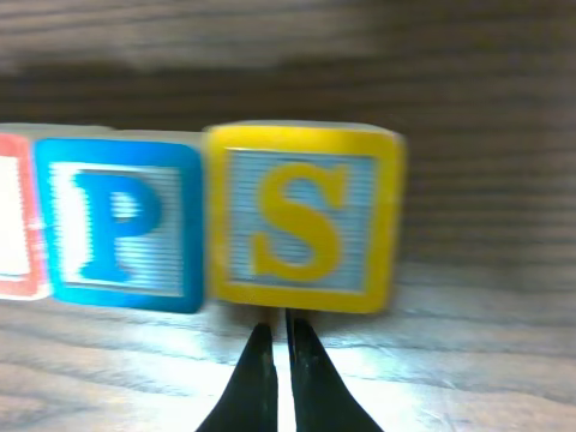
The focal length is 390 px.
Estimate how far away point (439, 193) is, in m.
0.088
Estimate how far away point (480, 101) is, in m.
0.082
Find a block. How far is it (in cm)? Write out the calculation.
Position in the image: (305, 178)
Edges: (209, 209), (397, 221)
Span in pixels = √((397 − 209)² + (221 − 209)²) = 188 px
Physical span ≈ 3.0 cm
Depth = focal length × physical span / span in pixels = 390 × 3.0 / 188 = 6.2 cm
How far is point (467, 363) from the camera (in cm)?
9.7
